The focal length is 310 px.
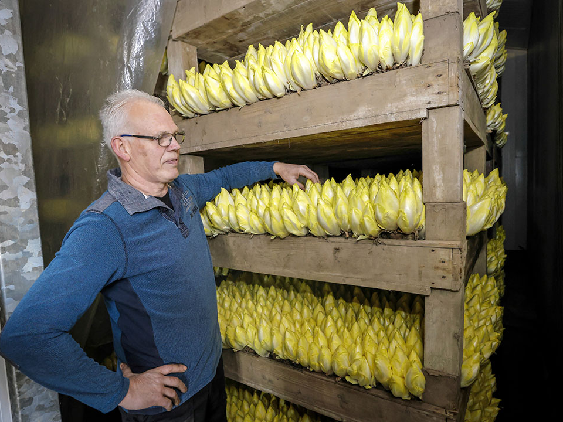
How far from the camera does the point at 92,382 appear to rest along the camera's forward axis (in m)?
1.00

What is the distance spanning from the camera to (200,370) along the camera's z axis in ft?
4.27

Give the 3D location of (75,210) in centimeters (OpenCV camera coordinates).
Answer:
(-110, 0, 167)

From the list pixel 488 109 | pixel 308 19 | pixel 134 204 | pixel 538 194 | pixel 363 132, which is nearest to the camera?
pixel 134 204

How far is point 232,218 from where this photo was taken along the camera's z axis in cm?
166

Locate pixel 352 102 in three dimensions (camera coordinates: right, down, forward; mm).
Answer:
(279, -427, 1236)

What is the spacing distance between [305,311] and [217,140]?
1047mm

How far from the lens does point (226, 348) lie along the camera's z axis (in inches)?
70.4

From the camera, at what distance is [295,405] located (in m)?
1.94

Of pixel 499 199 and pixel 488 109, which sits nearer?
pixel 499 199

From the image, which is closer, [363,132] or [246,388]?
[363,132]

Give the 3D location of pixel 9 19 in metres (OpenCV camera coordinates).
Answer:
(-0.94, -0.67, 1.09)

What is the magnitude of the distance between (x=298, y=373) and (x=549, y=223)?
302 cm

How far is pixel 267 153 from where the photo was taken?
209cm

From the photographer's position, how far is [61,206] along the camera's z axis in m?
1.63

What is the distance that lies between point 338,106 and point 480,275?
5.98ft

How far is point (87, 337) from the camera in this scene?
176 centimetres

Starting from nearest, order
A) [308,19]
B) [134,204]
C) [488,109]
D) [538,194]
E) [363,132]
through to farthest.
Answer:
1. [134,204]
2. [363,132]
3. [308,19]
4. [488,109]
5. [538,194]

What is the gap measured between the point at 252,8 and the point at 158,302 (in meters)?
1.43

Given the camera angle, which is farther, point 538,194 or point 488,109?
point 538,194

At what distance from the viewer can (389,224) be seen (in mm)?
1220

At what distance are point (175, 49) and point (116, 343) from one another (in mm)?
1636

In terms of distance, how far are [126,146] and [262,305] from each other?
1.18 m
